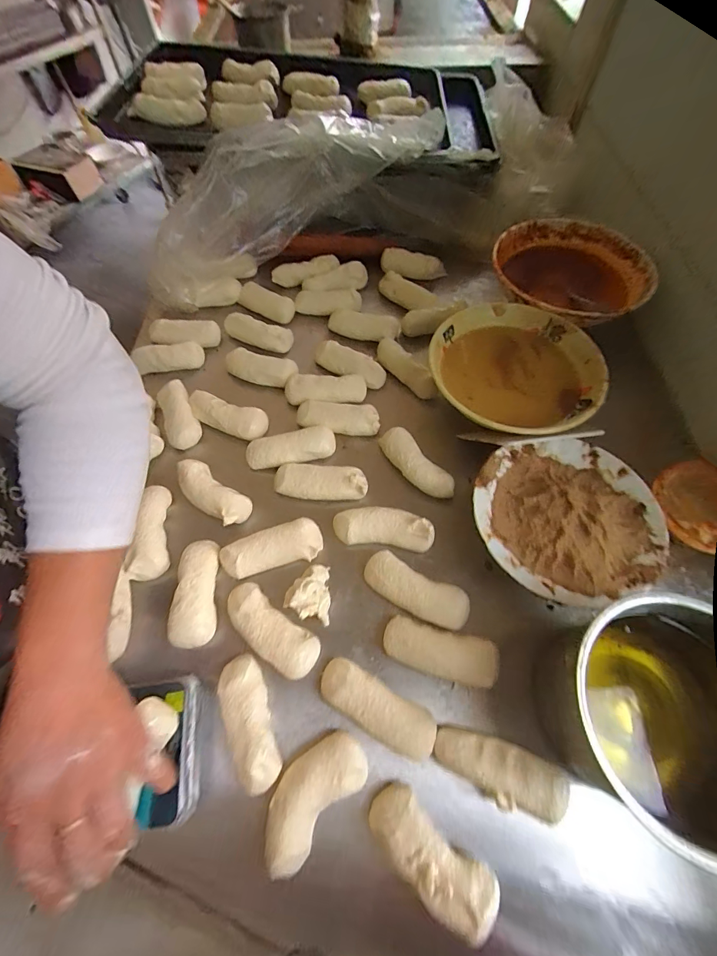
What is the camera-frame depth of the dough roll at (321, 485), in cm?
46.4
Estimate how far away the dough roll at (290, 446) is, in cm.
48.3
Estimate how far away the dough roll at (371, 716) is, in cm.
34.3
